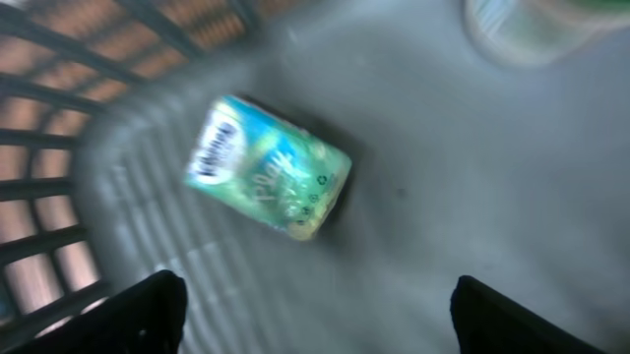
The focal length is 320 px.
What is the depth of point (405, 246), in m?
0.180
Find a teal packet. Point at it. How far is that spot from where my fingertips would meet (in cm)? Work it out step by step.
Where the fingertips would meet: pixel (314, 291), depth ≈ 9.5 cm
Teal packet: pixel (263, 166), depth ≈ 15.5 cm
Forward = object depth - fingertip depth = 15.5 - 9.5 = 6.0 cm
Right of the fingertips ≈ -2.5 cm
Down from the fingertips ≈ -3.9 cm
Total distance = sqrt(forward^2 + right^2 + down^2) = sqrt(6.0^2 + (-2.5)^2 + (-3.9)^2) = 7.6 cm
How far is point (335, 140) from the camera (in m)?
0.182
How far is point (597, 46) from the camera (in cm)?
16.5
